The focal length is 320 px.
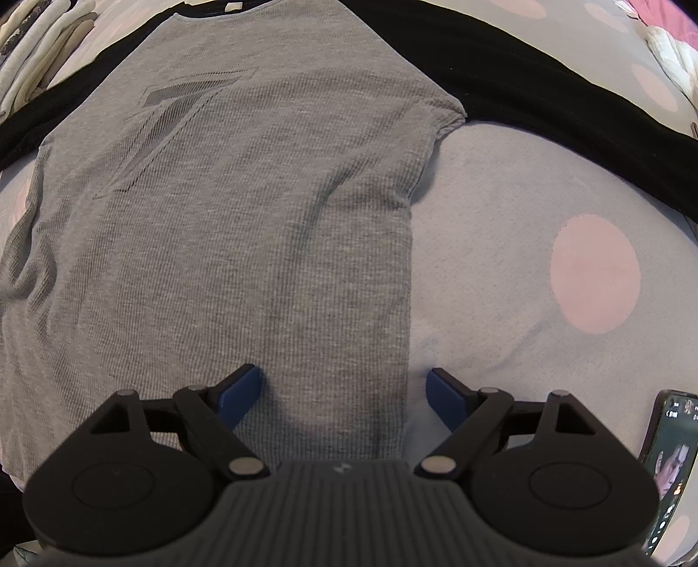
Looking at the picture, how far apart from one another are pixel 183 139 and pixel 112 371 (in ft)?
0.544

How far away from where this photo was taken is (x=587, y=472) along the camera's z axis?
0.045 m

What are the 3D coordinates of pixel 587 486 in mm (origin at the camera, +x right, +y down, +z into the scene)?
(47, 37, 42)

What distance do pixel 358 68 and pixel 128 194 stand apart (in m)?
0.186

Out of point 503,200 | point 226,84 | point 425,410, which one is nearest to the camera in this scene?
point 425,410

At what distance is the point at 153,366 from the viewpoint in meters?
0.144

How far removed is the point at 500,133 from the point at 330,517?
0.225 meters

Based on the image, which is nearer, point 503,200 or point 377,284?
point 377,284

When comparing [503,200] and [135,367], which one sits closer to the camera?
[135,367]

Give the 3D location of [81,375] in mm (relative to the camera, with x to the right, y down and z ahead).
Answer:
(-157, 48, 143)

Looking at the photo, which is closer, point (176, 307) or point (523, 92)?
point (176, 307)

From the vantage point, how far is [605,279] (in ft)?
0.514

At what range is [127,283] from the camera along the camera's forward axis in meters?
0.152

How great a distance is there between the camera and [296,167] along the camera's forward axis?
18.3cm

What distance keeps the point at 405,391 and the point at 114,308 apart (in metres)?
0.160

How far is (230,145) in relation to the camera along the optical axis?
19.4cm

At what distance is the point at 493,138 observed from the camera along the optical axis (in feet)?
0.592

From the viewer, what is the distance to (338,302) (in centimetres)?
14.7

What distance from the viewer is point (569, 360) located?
0.151 meters

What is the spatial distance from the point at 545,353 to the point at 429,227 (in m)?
0.096

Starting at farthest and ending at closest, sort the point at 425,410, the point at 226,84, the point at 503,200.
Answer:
the point at 226,84, the point at 503,200, the point at 425,410

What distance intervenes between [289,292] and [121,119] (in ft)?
0.835

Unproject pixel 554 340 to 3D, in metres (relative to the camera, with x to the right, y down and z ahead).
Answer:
(0.117, 0.025, 0.154)
